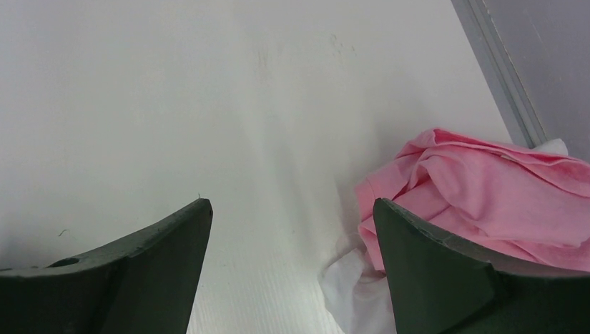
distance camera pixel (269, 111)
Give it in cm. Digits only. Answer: 35
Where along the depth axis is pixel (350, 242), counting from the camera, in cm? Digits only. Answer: 32
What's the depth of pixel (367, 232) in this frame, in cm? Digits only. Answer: 28
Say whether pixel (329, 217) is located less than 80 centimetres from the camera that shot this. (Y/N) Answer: Y
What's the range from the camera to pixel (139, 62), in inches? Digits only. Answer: 14
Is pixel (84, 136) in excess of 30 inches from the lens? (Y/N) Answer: N
